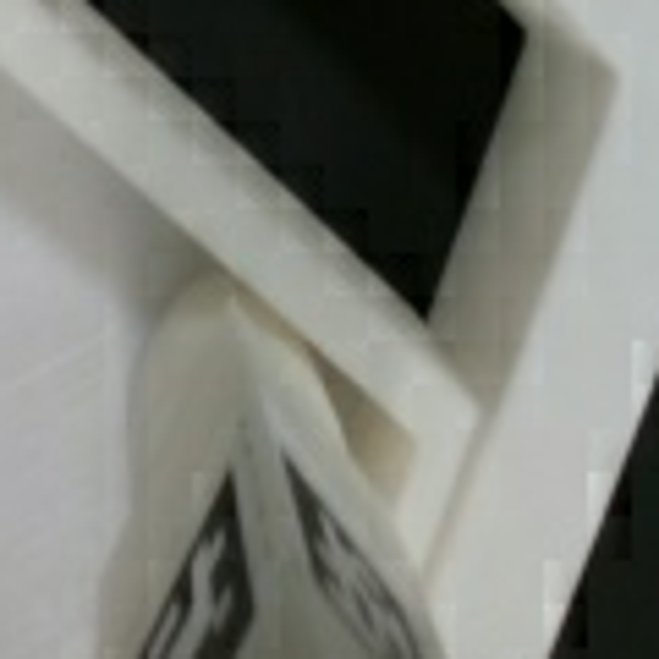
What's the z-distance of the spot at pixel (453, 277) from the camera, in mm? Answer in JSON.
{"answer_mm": 153}

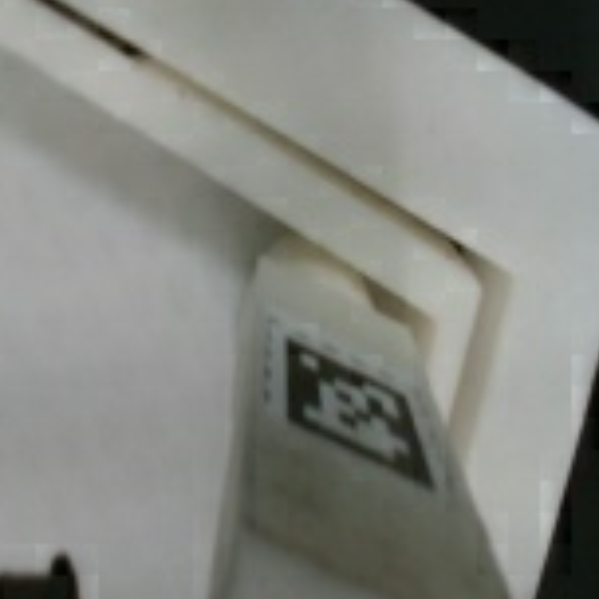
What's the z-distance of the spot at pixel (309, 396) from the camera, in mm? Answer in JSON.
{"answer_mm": 84}

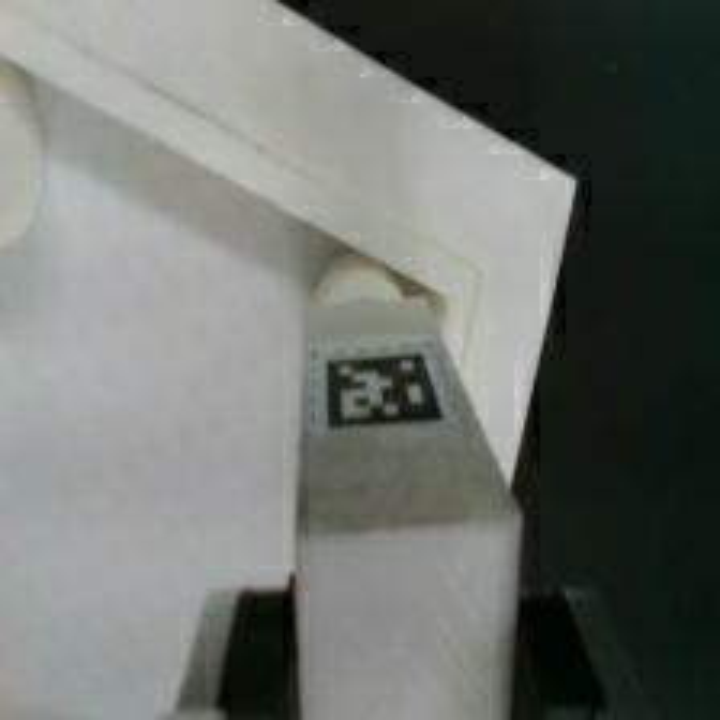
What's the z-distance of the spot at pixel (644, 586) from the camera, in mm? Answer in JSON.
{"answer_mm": 185}

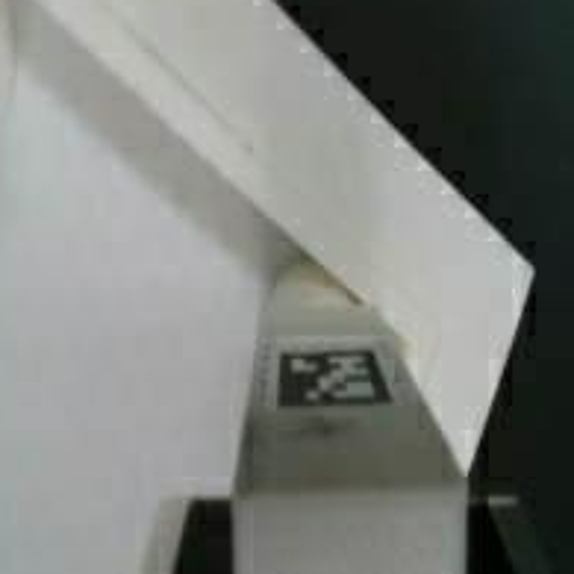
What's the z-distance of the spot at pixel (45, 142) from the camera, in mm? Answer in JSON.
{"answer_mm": 138}

